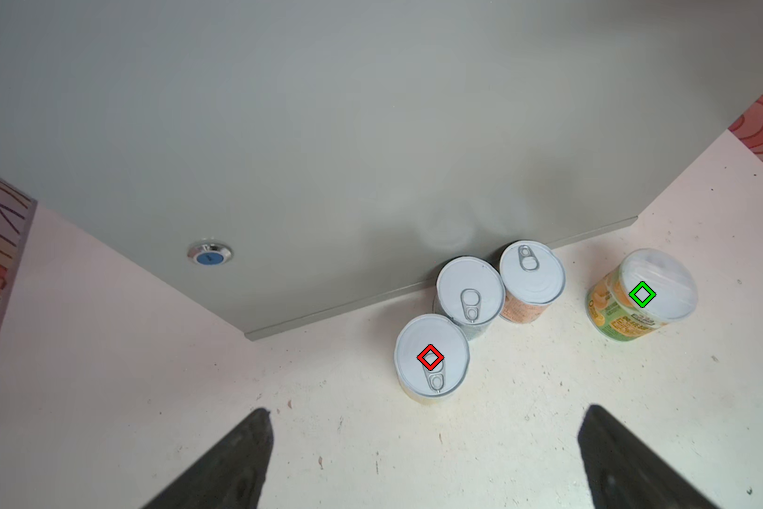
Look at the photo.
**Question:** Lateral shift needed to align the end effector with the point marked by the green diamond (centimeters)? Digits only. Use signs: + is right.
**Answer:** 22.7

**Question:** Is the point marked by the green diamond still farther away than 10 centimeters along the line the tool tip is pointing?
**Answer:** Yes

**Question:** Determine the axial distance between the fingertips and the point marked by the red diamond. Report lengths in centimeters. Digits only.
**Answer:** 17.0

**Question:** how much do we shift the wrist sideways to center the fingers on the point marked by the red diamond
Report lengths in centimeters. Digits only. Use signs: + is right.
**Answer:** 1.0

